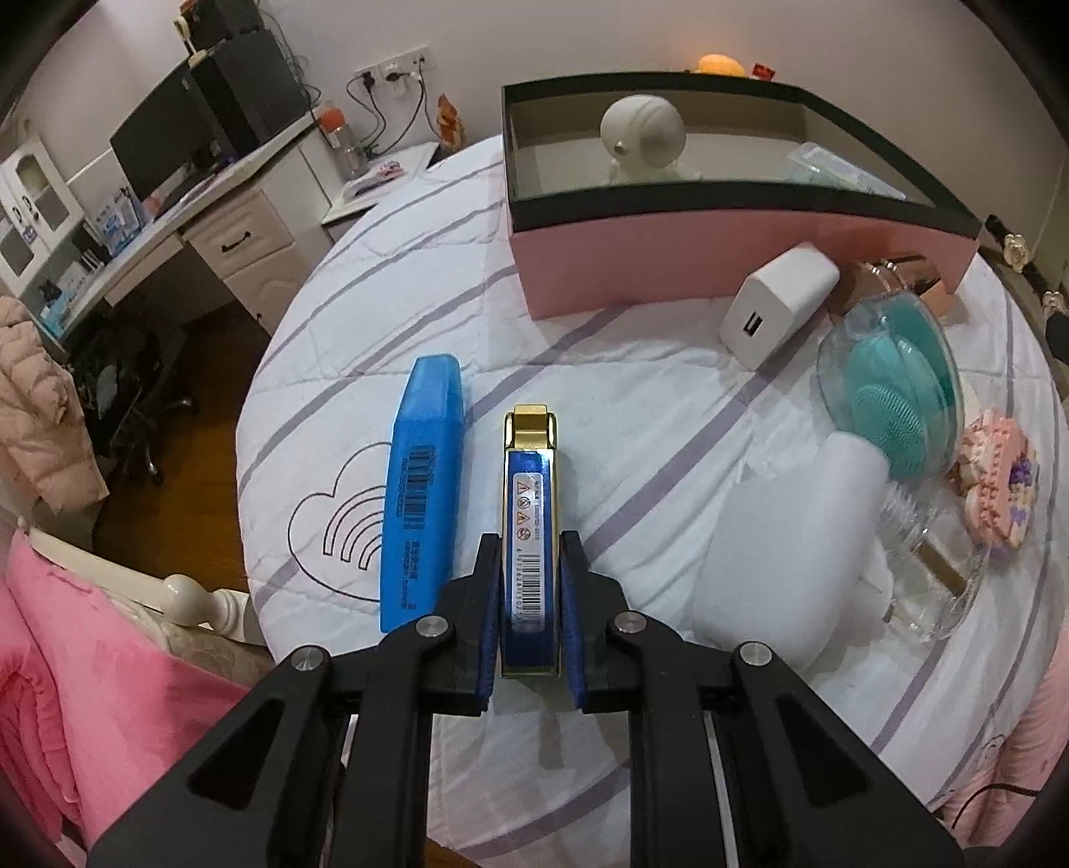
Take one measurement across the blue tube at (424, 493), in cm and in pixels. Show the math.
Physical size: about 2.4 cm
Opposite edges: (386, 490), (457, 497)
Size in pixels = sqrt((457 - 386)^2 + (497 - 490)^2) = 71 px
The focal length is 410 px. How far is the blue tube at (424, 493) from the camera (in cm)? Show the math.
Distance = focal length * physical size / size in pixels = 410 * 2.4 / 71 = 13.9 cm
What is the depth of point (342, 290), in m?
0.216
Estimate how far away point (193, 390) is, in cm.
143.0
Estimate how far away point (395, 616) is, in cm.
11.3
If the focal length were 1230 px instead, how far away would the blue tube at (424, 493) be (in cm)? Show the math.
Distance = focal length * physical size / size in pixels = 1230 * 2.4 / 71 = 41.6 cm
